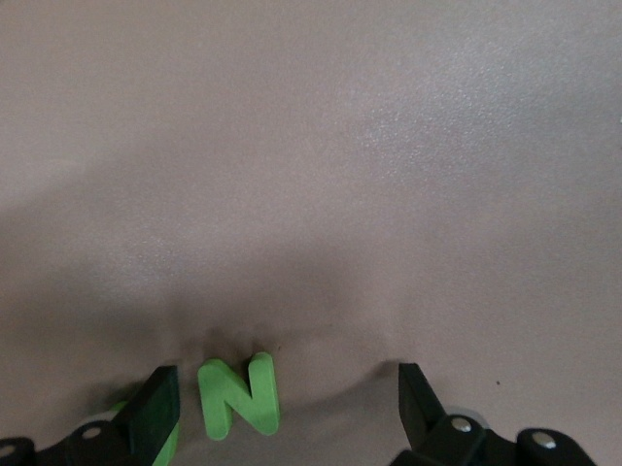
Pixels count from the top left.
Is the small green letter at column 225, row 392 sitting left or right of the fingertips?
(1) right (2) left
2

